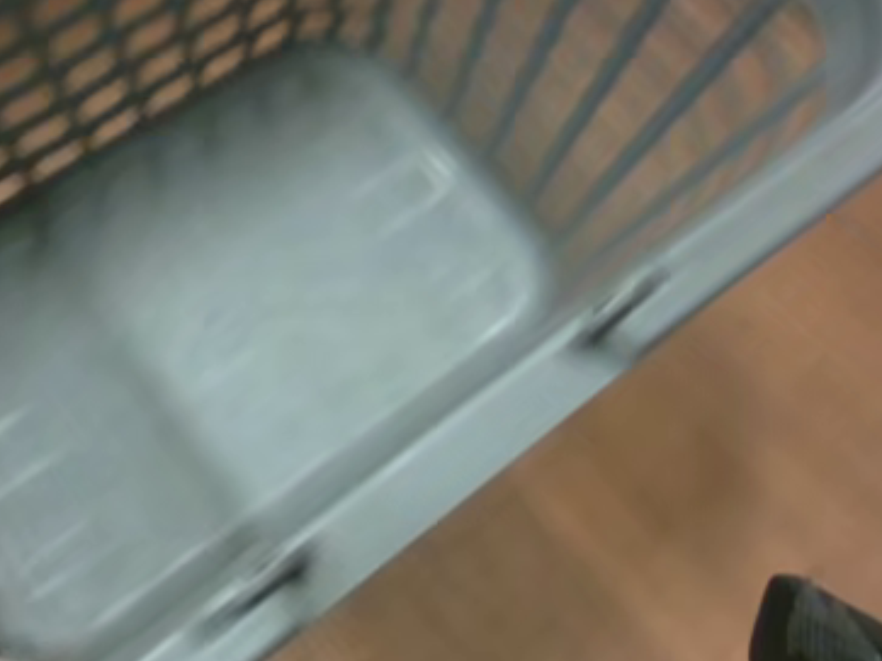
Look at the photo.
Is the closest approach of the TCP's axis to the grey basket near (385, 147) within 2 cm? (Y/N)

N

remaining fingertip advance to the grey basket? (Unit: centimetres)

Looks like 40.4 cm.

